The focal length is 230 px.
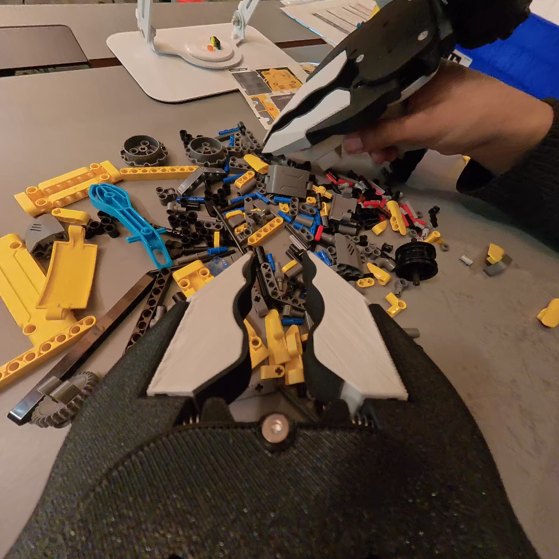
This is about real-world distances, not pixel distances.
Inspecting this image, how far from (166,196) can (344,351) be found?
0.195m

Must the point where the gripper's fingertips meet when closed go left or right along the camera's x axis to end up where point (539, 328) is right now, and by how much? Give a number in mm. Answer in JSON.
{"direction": "right", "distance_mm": 225}

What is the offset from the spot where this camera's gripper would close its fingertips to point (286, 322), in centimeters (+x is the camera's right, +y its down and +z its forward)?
(0.5, 4.5, 1.6)

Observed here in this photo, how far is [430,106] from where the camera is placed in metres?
0.184

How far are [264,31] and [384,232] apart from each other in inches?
16.63

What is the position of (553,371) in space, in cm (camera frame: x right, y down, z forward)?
(21.7, 7.3, 18.6)

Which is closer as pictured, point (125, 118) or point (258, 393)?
point (258, 393)

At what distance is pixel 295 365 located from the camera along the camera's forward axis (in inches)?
6.07

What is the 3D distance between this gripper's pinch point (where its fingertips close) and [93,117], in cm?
26.0

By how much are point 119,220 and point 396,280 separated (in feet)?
0.781

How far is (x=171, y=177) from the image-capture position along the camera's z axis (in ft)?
0.715

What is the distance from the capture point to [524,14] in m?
0.140

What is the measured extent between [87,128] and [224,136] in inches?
5.27

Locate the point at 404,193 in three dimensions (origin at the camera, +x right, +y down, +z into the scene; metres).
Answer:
(0.138, -0.095, 0.259)

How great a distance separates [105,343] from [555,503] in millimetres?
300

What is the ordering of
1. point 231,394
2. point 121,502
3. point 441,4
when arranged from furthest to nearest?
point 441,4 > point 231,394 > point 121,502

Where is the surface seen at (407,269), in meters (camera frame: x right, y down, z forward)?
(0.107, -0.009, 0.196)

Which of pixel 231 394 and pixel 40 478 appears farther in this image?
pixel 40 478

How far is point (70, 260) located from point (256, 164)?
0.558 ft

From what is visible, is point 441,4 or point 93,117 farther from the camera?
point 93,117

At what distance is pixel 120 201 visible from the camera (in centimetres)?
19.3

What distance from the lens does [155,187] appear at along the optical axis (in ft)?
0.699

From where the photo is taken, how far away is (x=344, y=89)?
18.1 centimetres

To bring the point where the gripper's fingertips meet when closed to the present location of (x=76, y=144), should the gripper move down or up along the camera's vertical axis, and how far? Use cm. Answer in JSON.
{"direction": "up", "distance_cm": 11.3}

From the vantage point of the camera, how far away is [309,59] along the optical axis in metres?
0.368

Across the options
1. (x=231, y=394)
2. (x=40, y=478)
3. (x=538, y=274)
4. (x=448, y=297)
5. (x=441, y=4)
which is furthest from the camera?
(x=538, y=274)

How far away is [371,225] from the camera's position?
0.222 metres
